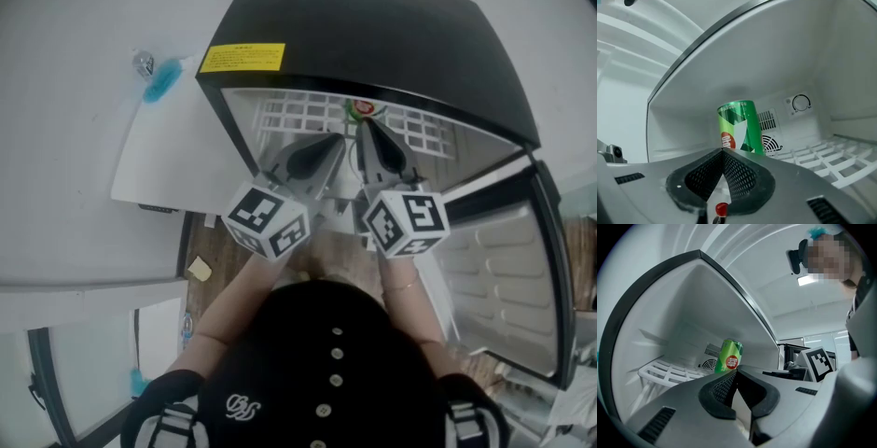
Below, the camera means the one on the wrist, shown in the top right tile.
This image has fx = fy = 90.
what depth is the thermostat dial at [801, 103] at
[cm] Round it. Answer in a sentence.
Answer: The thermostat dial at [801, 103] has a depth from the camera of 20 centimetres.
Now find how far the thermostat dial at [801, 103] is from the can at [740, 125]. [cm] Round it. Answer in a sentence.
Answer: Taking depth into account, the can at [740, 125] and the thermostat dial at [801, 103] are 18 centimetres apart.
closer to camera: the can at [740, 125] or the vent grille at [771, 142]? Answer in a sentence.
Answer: Between the can at [740, 125] and the vent grille at [771, 142], the lens is nearest to the can.
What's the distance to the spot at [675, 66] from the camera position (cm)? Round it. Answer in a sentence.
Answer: The camera sees the spot at [675, 66] at a depth of 9 centimetres.
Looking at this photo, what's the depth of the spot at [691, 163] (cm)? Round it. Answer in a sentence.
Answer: The z-distance from the camera to the spot at [691, 163] is 7 centimetres.
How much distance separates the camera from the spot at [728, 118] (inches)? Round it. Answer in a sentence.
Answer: The spot at [728, 118] sits 5 inches from the camera.
